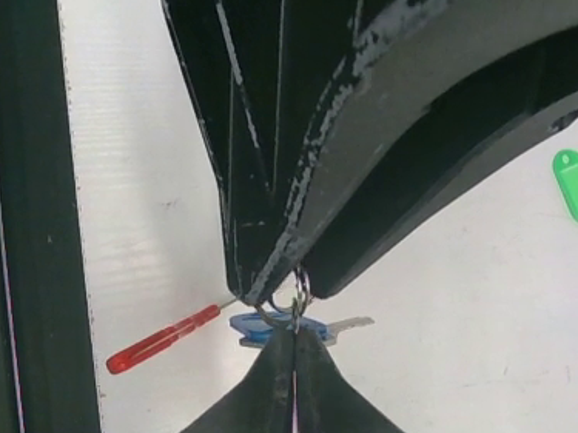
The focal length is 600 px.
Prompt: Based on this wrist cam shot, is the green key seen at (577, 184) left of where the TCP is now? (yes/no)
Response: no

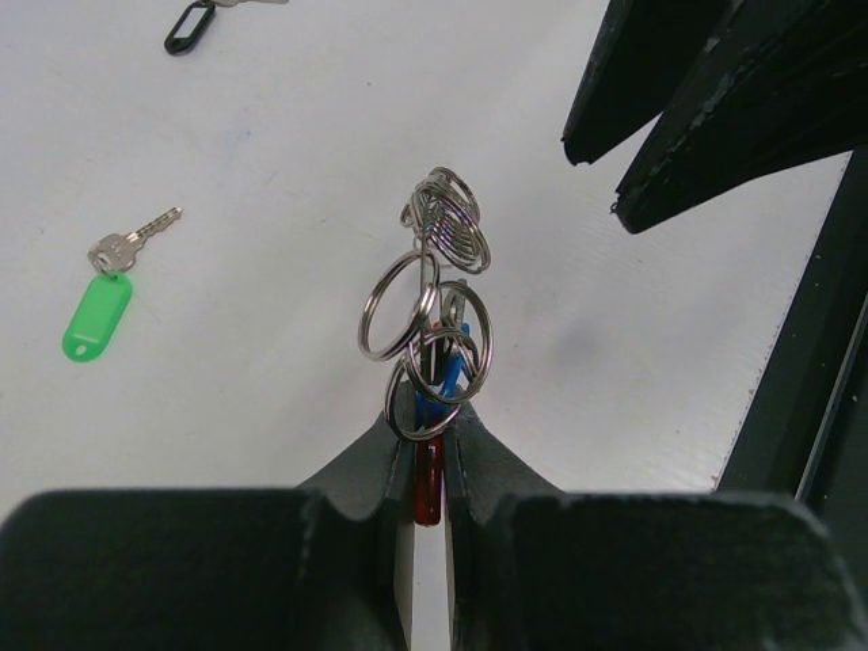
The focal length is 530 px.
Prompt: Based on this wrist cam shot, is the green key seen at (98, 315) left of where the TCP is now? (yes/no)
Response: yes

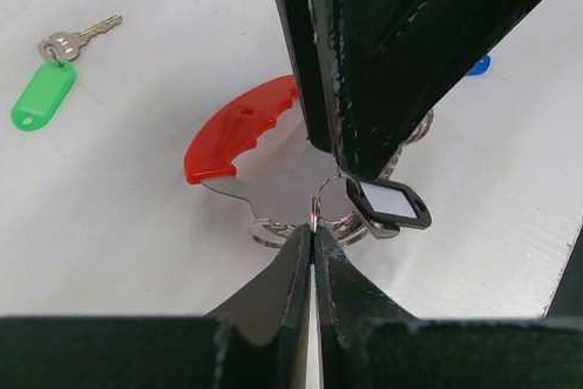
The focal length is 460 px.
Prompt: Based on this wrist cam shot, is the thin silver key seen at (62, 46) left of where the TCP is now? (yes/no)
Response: yes

